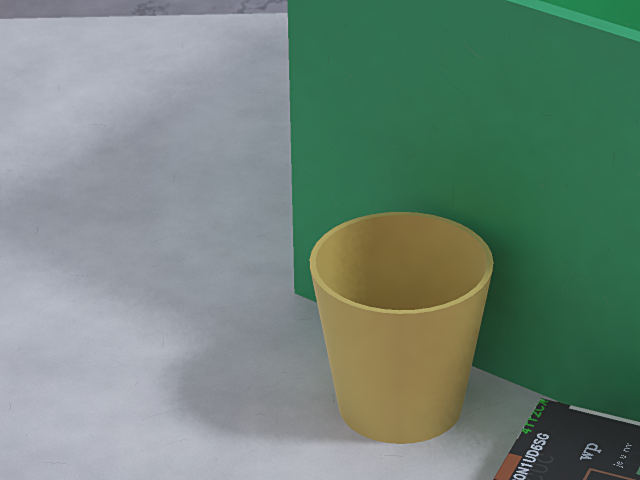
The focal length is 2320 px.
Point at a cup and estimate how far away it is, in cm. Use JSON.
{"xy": [401, 351], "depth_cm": 112.6}
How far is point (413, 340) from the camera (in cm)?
112.1
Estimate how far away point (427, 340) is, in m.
1.123
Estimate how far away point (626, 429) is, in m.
1.130
